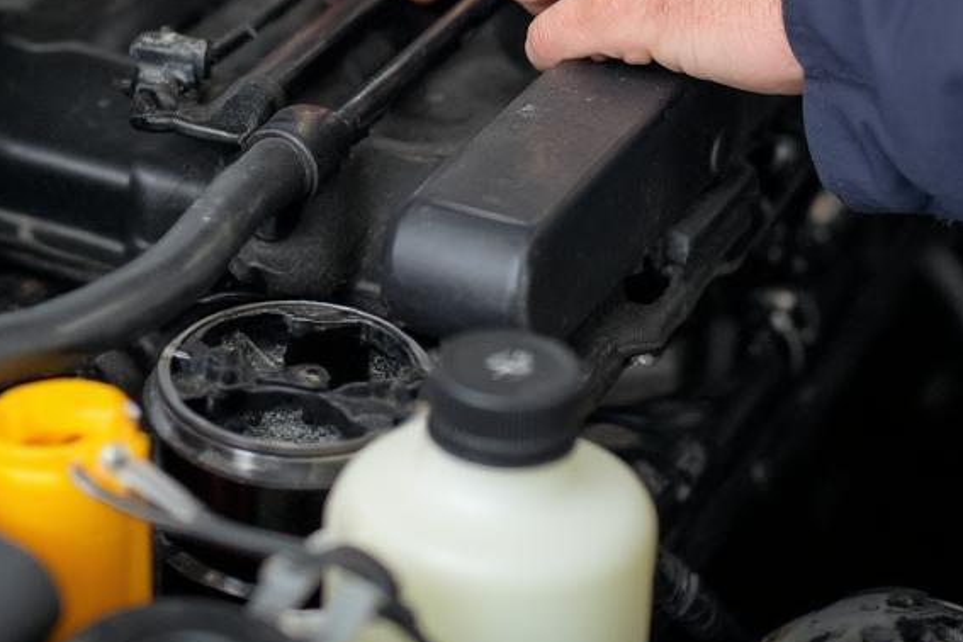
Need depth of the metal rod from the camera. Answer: 1.29 m
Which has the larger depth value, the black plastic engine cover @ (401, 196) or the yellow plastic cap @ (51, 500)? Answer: The black plastic engine cover
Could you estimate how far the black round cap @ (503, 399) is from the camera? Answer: 1.00 m
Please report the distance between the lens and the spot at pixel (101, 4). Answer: 1.37 m
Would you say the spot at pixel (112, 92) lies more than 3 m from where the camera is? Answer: No
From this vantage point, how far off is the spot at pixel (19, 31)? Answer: 1.34 m
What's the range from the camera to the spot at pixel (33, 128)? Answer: 1.28 m
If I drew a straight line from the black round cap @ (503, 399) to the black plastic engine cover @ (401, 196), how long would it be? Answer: 0.22 m
